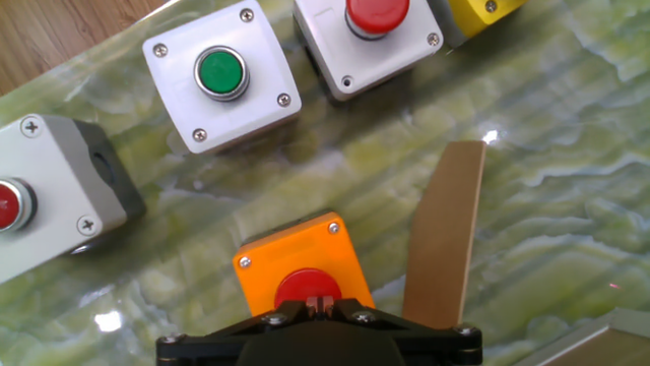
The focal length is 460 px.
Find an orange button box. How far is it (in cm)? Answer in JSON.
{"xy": [273, 267], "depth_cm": 27.9}
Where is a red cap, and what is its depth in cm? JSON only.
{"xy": [8, 206], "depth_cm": 23.6}
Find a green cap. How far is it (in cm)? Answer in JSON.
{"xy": [221, 76], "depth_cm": 25.0}
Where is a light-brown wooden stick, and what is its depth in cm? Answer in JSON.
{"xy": [445, 234], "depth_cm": 29.0}
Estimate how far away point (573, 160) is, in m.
0.357
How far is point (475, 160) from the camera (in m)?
0.295
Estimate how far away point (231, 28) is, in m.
0.261
